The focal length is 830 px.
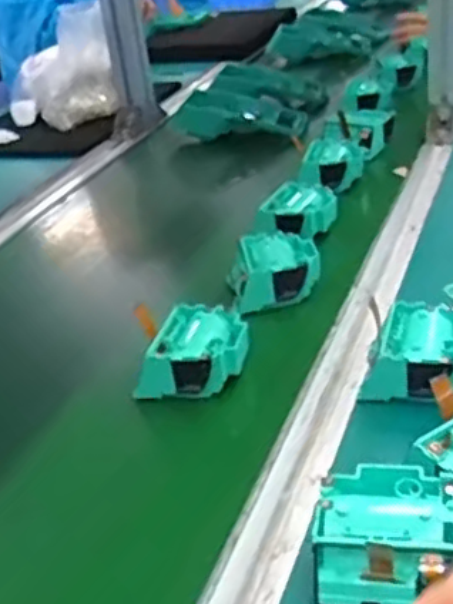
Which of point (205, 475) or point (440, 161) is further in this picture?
point (440, 161)

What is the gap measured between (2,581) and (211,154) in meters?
0.602

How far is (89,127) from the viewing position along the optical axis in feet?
4.069

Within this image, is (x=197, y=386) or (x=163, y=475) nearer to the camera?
(x=197, y=386)

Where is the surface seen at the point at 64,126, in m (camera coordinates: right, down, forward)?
(-0.238, -0.260, 1.234)

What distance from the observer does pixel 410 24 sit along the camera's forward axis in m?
1.458

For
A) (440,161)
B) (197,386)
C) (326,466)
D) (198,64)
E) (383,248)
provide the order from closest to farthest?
(326,466) < (197,386) < (383,248) < (440,161) < (198,64)

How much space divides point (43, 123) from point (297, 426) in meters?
0.841

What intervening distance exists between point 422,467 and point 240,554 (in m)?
0.115

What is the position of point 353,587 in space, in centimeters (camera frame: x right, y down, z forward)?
(6.5, 14.4, 42.3)

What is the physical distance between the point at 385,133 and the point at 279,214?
11.12 inches

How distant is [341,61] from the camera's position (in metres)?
1.499

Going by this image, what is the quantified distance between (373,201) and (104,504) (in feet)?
1.498

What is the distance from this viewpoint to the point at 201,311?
0.649 m

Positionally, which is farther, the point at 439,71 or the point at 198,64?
the point at 198,64

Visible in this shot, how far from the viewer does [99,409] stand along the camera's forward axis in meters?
0.899

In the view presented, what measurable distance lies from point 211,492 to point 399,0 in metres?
1.464

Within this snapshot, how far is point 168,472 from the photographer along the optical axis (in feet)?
2.924

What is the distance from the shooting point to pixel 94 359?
0.904 meters

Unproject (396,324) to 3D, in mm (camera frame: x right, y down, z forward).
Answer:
(123, 16, 596)

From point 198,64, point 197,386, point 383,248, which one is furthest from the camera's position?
point 198,64

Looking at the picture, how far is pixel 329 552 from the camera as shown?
16.78 inches

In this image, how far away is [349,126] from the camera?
1027mm
